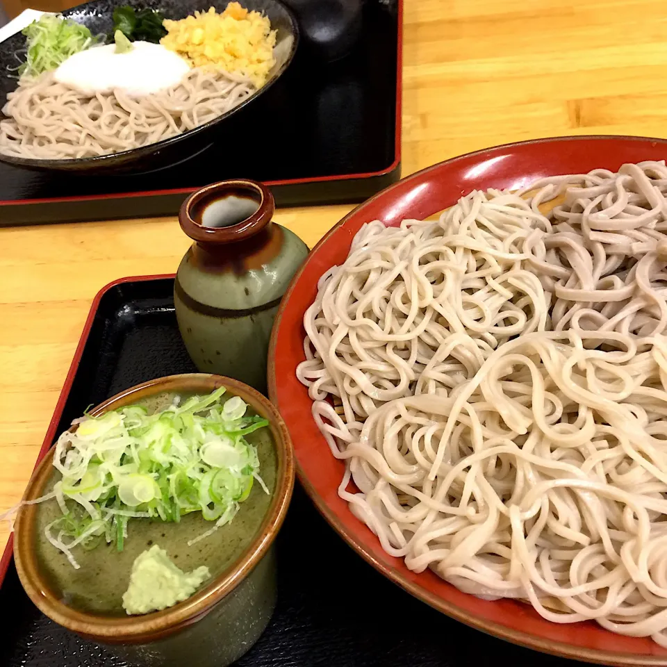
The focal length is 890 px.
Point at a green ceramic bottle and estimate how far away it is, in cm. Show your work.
Position in the image: (232, 278)
Edge pixels: (228, 376), (238, 182)
Size in the image = √((238 − 228)² + (376 − 182)²) = 194 px
True size ≈ 7.5 cm
Depth = focal length × true size ÷ size in the image = 890 × 7.5 ÷ 194 = 34.4 cm
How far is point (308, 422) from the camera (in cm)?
32.8
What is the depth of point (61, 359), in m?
0.425
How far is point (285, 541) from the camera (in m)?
0.329
